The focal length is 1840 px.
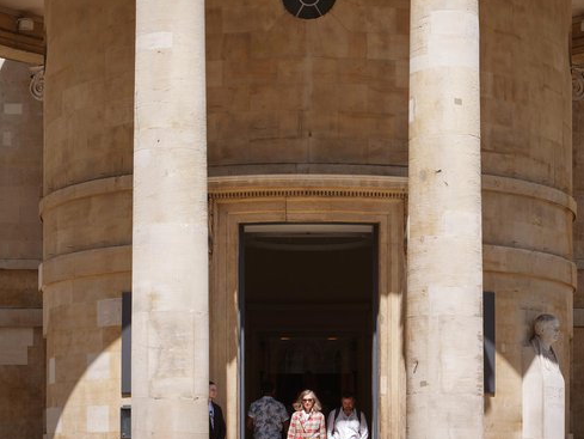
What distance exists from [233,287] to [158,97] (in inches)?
218

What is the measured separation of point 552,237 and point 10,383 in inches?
559

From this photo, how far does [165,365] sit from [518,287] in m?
8.49

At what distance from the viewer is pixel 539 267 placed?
32.2 metres

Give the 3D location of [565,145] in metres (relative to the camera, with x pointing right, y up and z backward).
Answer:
(5.07, 1.37, -34.01)

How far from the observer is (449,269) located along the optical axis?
25747 mm

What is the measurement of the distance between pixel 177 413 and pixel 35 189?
18618 mm

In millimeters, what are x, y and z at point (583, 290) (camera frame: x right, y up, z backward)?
(6637, -1602, -41962)

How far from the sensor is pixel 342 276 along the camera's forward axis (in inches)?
1531

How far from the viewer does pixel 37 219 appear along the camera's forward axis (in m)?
42.9

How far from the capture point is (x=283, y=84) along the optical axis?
1208 inches

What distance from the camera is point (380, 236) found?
30.7 m

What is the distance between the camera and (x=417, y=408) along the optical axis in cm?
2575

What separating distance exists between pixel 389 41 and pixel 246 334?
9307 millimetres

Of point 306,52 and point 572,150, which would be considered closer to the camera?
point 306,52

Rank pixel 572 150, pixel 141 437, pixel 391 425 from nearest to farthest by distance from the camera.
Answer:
pixel 141 437, pixel 391 425, pixel 572 150

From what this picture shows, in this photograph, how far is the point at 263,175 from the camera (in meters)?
30.4

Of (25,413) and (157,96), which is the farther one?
(25,413)

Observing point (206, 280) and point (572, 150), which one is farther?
point (572, 150)

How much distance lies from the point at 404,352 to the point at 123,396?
4.85 m

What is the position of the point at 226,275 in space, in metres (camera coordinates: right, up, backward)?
(-1.08, -0.92, -30.50)

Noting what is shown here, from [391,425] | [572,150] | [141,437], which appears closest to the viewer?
[141,437]

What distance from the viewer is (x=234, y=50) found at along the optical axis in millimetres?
30823
